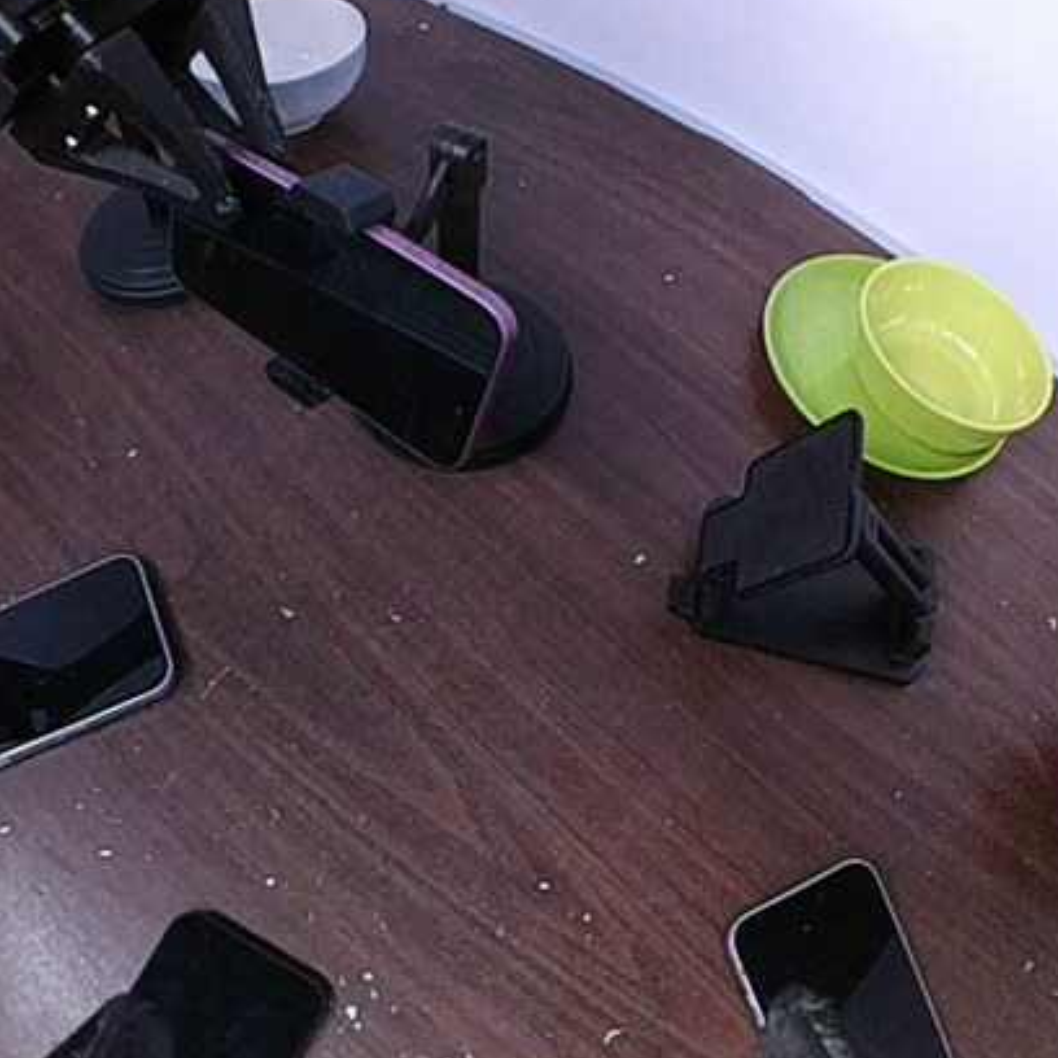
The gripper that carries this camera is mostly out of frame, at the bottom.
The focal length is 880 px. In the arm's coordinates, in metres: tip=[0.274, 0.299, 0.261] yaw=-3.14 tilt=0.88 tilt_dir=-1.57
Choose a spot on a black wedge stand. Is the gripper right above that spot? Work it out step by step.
Black wedge stand: at (805, 574)
Going straight down, the gripper lands at: (456, 1006)
Offset right in the image ≈ 0.129 m
Offset up in the image ≈ 0.144 m
Image right, in the arm's axes = (cos(yaw), sin(yaw)) = (cos(-3.14), sin(-3.14)) = (-1.000, -0.002)
Image up, in the arm's axes = (-sin(yaw), cos(yaw)) = (0.002, -1.000)
Move = offset right × image right + offset up × image up = 0.129 × (-1.000, -0.002) + 0.144 × (0.002, -1.000) = (-0.129, -0.144) m
Goal = tip + move = (0.274, 0.299) + (-0.129, -0.144) = (0.145, 0.155) m
Distance to move = √((-0.129)² + (-0.144)²) = 0.193 m
Lined up (within 0.02 m)? 0.193 ≥ 0.02, so no
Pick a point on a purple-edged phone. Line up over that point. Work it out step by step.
Purple-edged phone: at (400, 335)
Going straight down, the gripper lands at: (456, 1006)
Offset right in the image ≈ -0.016 m
Offset up in the image ≈ 0.198 m
Image right, in the arm's axes = (cos(yaw), sin(yaw)) = (cos(-3.14), sin(-3.14)) = (-1.000, -0.002)
Image up, in the arm's axes = (-sin(yaw), cos(yaw)) = (0.002, -1.000)
Move = offset right × image right + offset up × image up = -0.016 × (-1.000, -0.002) + 0.198 × (0.002, -1.000) = (0.016, -0.198) m
Goal = tip + move = (0.274, 0.299) + (0.016, -0.198) = (0.290, 0.101) m
Distance to move = √(0.016² + (-0.198)²) = 0.199 m
Lined up to begin with (within 0.02 m)? 0.199 ≥ 0.02, so no
